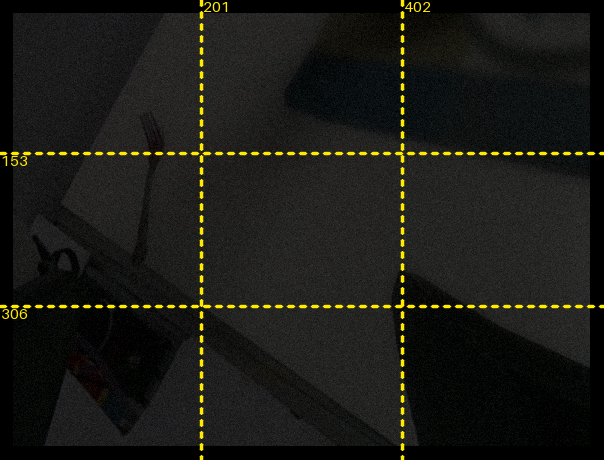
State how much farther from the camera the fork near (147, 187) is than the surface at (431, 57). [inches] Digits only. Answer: 8.1
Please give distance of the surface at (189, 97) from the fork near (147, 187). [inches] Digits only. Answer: 5.0
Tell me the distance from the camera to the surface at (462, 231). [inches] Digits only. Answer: 17.5
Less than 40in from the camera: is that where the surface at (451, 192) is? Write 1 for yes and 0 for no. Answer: 1
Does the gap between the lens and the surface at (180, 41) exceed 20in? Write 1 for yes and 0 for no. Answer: 1
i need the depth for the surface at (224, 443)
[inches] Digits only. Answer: 19.8
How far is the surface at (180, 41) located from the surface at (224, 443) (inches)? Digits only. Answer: 21.5
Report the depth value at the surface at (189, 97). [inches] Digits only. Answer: 29.2
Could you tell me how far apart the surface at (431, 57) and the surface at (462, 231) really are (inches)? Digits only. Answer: 6.6
